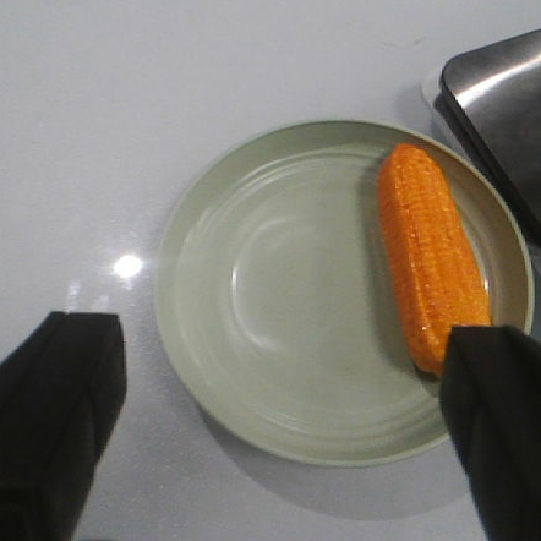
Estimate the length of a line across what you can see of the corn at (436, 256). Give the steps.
True size: about 4.4 cm
Endpoints: (388, 269), (471, 248)
Size in the image = sqrt((471 - 388)^2 + (269 - 248)^2) = 86 px
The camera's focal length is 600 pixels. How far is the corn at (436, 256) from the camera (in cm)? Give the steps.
Depth = focal length * true size / size in the image = 600 * 4.4 / 86 = 30.7 cm
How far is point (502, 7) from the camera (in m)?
0.452
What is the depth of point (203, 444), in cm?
30.3
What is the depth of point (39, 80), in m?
0.433
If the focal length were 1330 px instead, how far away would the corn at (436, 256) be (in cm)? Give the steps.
Depth = focal length * true size / size in the image = 1330 * 4.4 / 86 = 68.0 cm
